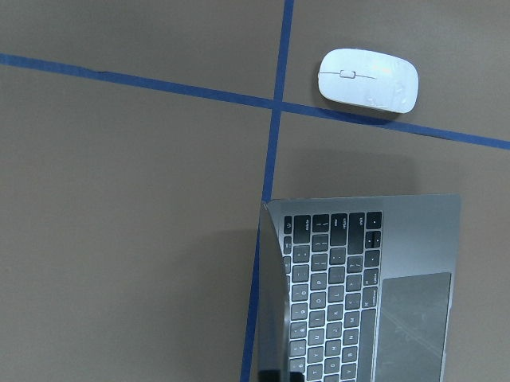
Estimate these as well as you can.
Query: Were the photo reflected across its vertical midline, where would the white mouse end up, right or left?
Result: left
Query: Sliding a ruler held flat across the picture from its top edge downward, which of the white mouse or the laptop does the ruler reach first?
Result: the white mouse
